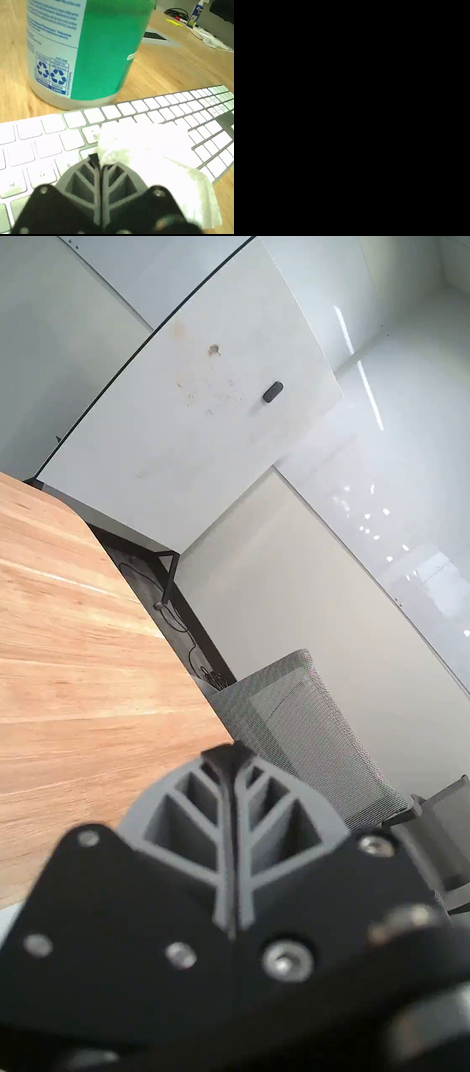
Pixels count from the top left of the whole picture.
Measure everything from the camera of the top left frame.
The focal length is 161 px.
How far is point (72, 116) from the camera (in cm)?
14.0
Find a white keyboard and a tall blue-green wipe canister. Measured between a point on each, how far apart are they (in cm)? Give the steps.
White keyboard: pixel (33, 146), depth: about 11.3 cm
Tall blue-green wipe canister: pixel (92, 27), depth: about 10.2 cm
Gap in the image plane: about 9.1 cm
Depth gap = 11.3 - 10.2 = 1.1 cm
Straight-line distance = sqrt(gap in the image plane^2 + depth gap^2) = sqrt(9.1^2 + 1.1^2) = 9.2 cm
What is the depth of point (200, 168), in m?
0.141
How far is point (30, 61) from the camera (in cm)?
13.9
